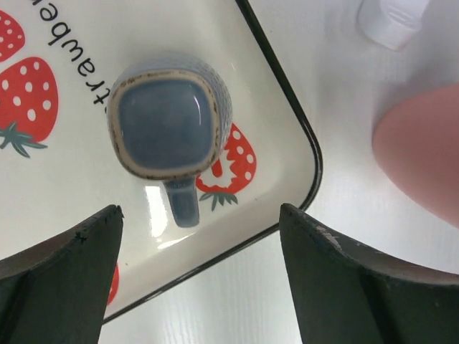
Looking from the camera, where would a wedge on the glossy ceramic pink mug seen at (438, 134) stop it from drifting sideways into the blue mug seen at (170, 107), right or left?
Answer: left
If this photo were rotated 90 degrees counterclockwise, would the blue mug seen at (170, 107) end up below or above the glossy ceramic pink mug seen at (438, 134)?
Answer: below
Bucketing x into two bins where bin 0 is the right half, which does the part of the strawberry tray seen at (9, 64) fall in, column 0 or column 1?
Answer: column 1
